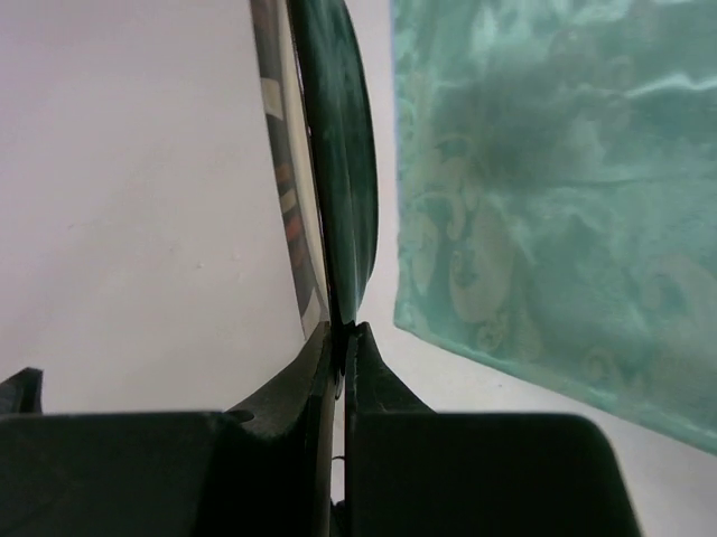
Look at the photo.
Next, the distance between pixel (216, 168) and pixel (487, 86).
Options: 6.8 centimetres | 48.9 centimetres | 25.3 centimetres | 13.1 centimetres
48.9 centimetres
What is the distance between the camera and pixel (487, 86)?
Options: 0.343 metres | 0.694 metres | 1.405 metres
0.343 metres
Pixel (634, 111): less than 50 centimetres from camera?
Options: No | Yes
Yes
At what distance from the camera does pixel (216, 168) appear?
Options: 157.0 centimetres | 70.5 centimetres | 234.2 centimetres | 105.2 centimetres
70.5 centimetres
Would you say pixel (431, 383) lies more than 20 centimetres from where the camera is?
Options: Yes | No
Yes
